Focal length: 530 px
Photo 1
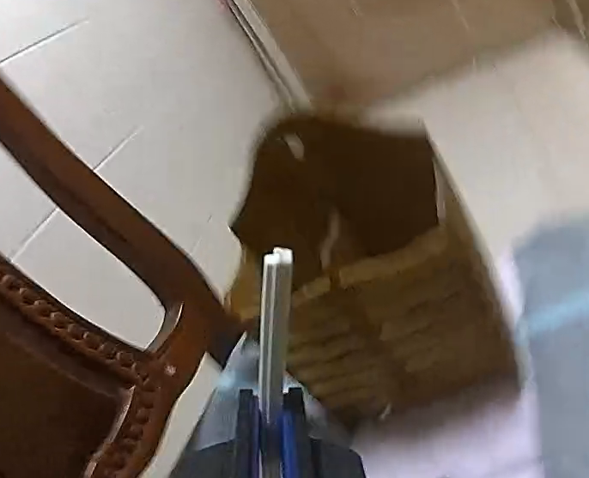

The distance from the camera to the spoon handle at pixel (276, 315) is 4.2 inches.
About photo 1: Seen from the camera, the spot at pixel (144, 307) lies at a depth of 40.6 inches.
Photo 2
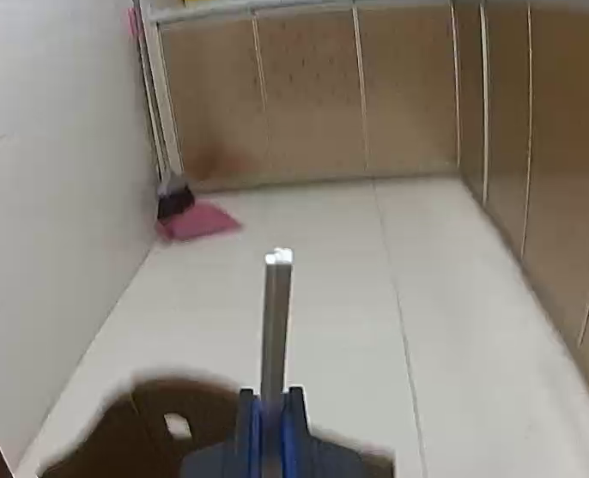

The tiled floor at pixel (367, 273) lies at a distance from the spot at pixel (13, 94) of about 40.6 inches.
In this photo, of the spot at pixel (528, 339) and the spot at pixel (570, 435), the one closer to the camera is the spot at pixel (570, 435).
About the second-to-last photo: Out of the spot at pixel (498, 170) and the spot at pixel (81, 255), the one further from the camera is the spot at pixel (498, 170).
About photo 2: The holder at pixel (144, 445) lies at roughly 6.6 inches from the camera.
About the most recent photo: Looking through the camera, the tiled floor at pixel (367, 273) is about 58.2 inches away.
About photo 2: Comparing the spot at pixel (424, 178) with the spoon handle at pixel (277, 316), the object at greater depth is the spot at pixel (424, 178).
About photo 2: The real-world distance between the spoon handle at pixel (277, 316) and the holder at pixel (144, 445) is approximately 3.7 inches.
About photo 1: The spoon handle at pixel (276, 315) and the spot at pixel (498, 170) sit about 54.6 inches from each other.
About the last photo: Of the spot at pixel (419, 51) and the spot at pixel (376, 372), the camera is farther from the spot at pixel (419, 51).
